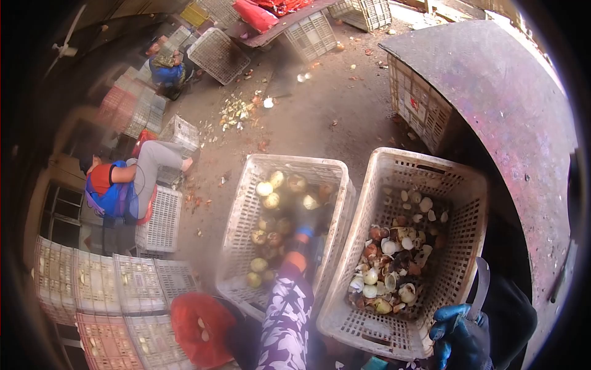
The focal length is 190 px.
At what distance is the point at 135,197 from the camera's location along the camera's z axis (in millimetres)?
944

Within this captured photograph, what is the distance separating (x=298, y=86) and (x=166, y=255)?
1571 millimetres

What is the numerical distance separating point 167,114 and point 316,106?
7.903 ft

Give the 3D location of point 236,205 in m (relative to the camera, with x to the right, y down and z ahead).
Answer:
(-0.197, 0.037, 0.629)

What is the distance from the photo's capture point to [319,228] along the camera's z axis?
1.644 feet

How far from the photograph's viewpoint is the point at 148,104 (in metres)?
1.938

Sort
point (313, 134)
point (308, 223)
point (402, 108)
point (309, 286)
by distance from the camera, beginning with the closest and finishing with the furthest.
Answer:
point (309, 286)
point (308, 223)
point (402, 108)
point (313, 134)

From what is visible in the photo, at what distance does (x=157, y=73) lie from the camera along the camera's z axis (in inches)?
54.51

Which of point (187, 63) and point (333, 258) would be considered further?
point (187, 63)

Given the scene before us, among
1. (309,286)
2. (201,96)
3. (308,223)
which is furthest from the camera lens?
(201,96)

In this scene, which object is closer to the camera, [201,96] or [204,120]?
[204,120]

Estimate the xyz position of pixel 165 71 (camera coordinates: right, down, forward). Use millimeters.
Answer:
(-1438, -1373, 1408)

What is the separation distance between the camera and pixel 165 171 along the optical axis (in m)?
1.337

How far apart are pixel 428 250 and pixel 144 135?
233.6 cm

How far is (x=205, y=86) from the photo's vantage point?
5.642 feet

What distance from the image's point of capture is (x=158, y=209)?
112.2 centimetres

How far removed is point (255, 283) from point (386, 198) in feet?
2.047

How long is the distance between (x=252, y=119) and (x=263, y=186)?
0.665 metres

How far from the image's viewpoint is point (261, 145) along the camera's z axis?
104.4 centimetres

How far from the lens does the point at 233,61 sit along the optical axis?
127.7cm

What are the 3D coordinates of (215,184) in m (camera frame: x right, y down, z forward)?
(-0.503, -0.065, 1.146)

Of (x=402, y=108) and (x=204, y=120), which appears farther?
(x=204, y=120)

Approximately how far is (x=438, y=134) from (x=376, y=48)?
2.723ft
